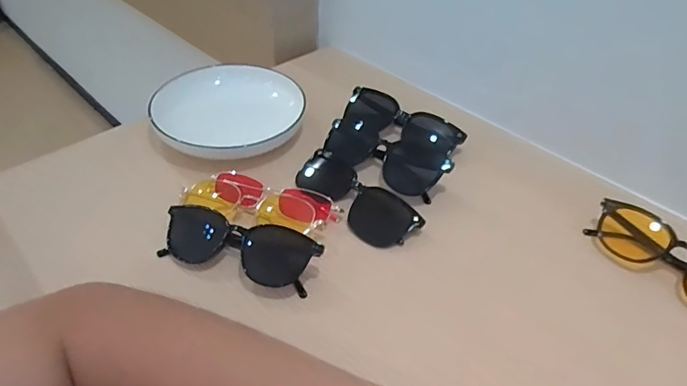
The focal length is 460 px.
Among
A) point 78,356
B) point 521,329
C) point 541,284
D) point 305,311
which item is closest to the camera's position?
point 78,356

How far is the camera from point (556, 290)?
1.500 feet

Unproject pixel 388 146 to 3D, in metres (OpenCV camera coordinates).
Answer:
(0.047, -0.049, 0.484)

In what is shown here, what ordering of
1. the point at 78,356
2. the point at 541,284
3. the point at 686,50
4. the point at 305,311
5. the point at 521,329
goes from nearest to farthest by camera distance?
the point at 78,356
the point at 305,311
the point at 521,329
the point at 541,284
the point at 686,50

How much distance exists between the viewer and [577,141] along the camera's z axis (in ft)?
2.109

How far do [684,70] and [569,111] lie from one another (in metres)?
0.133

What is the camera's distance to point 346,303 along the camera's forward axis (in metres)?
0.386

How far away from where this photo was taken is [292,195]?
0.441m

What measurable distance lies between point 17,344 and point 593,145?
0.658 meters

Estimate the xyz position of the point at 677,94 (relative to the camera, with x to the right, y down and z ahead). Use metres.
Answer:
(0.416, -0.123, 0.590)

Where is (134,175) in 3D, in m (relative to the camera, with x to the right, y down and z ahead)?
(-0.238, -0.020, 0.517)

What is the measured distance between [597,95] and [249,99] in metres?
0.460

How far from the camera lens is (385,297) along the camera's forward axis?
395mm

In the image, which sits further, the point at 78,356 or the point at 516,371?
the point at 516,371

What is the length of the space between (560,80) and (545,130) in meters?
0.070

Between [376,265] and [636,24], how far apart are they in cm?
47.4

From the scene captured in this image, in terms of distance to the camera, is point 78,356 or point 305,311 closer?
point 78,356

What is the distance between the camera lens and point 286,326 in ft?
1.175

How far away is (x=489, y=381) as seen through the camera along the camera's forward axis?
0.364m

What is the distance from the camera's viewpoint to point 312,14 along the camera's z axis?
2.298 feet

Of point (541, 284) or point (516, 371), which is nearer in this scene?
point (516, 371)

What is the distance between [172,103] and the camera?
1.697ft

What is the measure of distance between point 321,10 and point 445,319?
0.502 m
